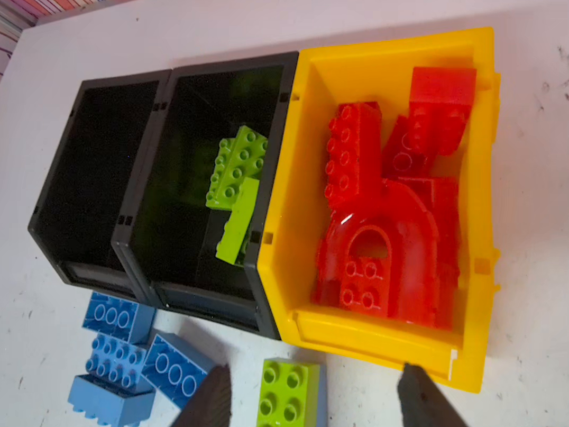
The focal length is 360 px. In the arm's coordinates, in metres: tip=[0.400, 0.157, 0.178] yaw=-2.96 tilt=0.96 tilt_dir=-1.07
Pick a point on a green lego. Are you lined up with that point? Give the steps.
Green lego: pixel (290, 386)
Where the gripper would land if lowered straight down: (409, 365)
Gap right in the picture ≈ -0.064 m
Gap up in the picture ≈ -0.010 m
Picture right, in the arm's axes = (cos(yaw), sin(yaw)) = (cos(-2.96), sin(-2.96)) = (-0.984, -0.181)
Picture up, in the arm's axes = (-sin(yaw), cos(yaw)) = (0.181, -0.984)
Move = gap right × picture right + gap up × picture up = -0.064 × (-0.984, -0.181) + (-0.010) × (0.181, -0.984) = (0.061, 0.021) m
Target = tip + move = (0.400, 0.157) + (0.061, 0.021) = (0.461, 0.178) m
Distance to move = √(0.061² + 0.021²) = 0.065 m
Lined up (within 0.02 m)? 0.065 ≥ 0.02, so no
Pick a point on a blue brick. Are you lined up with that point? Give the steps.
Blue brick: pixel (117, 318)
Where the gripper would land if lowered straight down: (409, 365)
Gap right in the picture ≈ -0.245 m
Gap up in the picture ≈ 0.036 m
Picture right, in the arm's axes = (cos(yaw), sin(yaw)) = (cos(-2.96), sin(-2.96)) = (-0.984, -0.181)
Picture up, in the arm's axes = (-sin(yaw), cos(yaw)) = (0.181, -0.984)
Move = gap right × picture right + gap up × picture up = -0.245 × (-0.984, -0.181) + 0.036 × (0.181, -0.984) = (0.248, 0.009) m
Target = tip + move = (0.400, 0.157) + (0.248, 0.009) = (0.648, 0.166) m
Distance to move = √(0.248² + 0.009²) = 0.248 m
Lined up (within 0.02 m)? 0.248 ≥ 0.02, so no
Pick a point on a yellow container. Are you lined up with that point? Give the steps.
Yellow container: pixel (364, 71)
Where the gripper would land if lowered straight down: (409, 365)
Gap right in the picture ≈ 0.004 m
Gap up in the picture ≈ 0.166 m
Picture right, in the arm's axes = (cos(yaw), sin(yaw)) = (cos(-2.96), sin(-2.96)) = (-0.984, -0.181)
Picture up, in the arm's axes = (-sin(yaw), cos(yaw)) = (0.181, -0.984)
Move = gap right × picture right + gap up × picture up = 0.004 × (-0.984, -0.181) + 0.166 × (0.181, -0.984) = (0.026, -0.164) m
Target = tip + move = (0.400, 0.157) + (0.026, -0.164) = (0.426, -0.007) m
Distance to move = √(0.026² + (-0.164)²) = 0.166 m
Lined up (within 0.02 m)? 0.166 ≥ 0.02, so no
